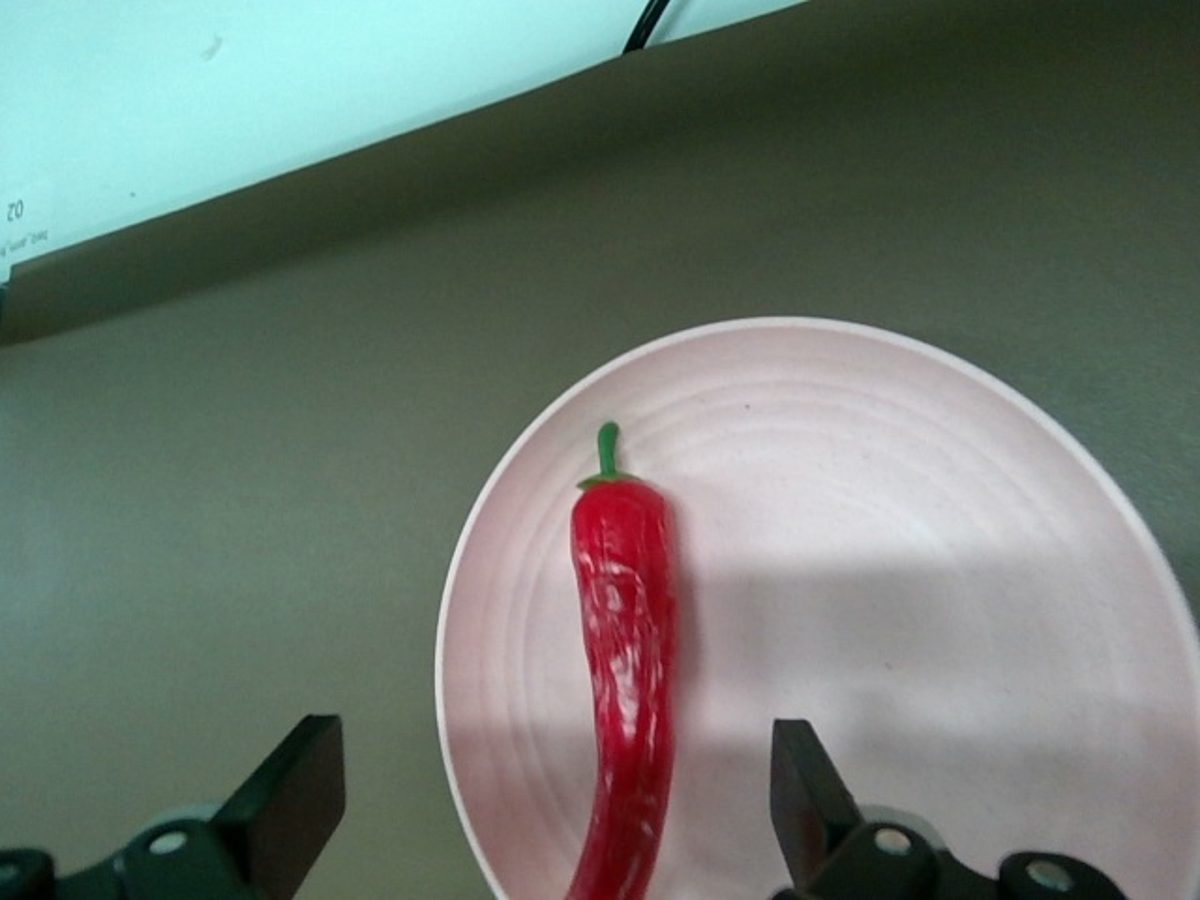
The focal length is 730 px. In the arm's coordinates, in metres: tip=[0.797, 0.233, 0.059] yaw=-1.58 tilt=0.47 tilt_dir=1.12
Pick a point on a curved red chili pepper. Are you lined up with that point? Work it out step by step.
Curved red chili pepper: at (629, 657)
Where the gripper would land: (628, 696)
Gap right in the picture ≈ 0.001 m
Gap up in the picture ≈ 0.011 m
Picture right, in the arm's axes = (cos(yaw), sin(yaw)) = (cos(-1.58), sin(-1.58)) = (-0.009, -1.000)
Picture up, in the arm's axes = (-sin(yaw), cos(yaw)) = (1.000, -0.009)
Move = gap right × picture right + gap up × picture up = 0.001 × (-0.009, -1.000) + 0.011 × (1.000, -0.009) = (0.011, -0.001) m
Goal = tip + move = (0.797, 0.233) + (0.011, -0.001) = (0.808, 0.232) m
Length of the move = √(0.011² + (-0.001)²) = 0.011 m
Lined up (within 0.02 m)? 0.011 < 0.02, so yes
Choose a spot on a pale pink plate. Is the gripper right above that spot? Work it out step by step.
Pale pink plate: at (900, 565)
Where the gripper would land: (628, 696)
Gap right in the picture ≈ 0.072 m
Gap up in the picture ≈ 0.035 m
Picture right, in the arm's axes = (cos(yaw), sin(yaw)) = (cos(-1.58), sin(-1.58)) = (-0.009, -1.000)
Picture up, in the arm's axes = (-sin(yaw), cos(yaw)) = (1.000, -0.009)
Move = gap right × picture right + gap up × picture up = 0.072 × (-0.009, -1.000) + 0.035 × (1.000, -0.009) = (0.034, -0.072) m
Goal = tip + move = (0.797, 0.233) + (0.034, -0.072) = (0.831, 0.161) m
Length of the move = √(0.034² + (-0.072)²) = 0.080 m
Lined up (within 0.02 m)? 0.080 ≥ 0.02, so no
